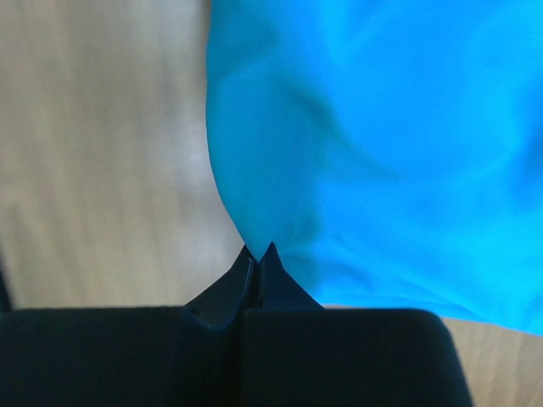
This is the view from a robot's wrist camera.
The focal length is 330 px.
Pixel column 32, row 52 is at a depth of 16 cm.
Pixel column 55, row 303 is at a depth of 21 cm.
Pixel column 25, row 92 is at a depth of 16 cm.
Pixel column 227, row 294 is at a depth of 9 cm.
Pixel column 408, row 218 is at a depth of 17 cm.
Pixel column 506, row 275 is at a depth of 18 cm.
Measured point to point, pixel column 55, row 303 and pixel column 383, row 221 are 20 cm apart.
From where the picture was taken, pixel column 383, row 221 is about 17 cm away.
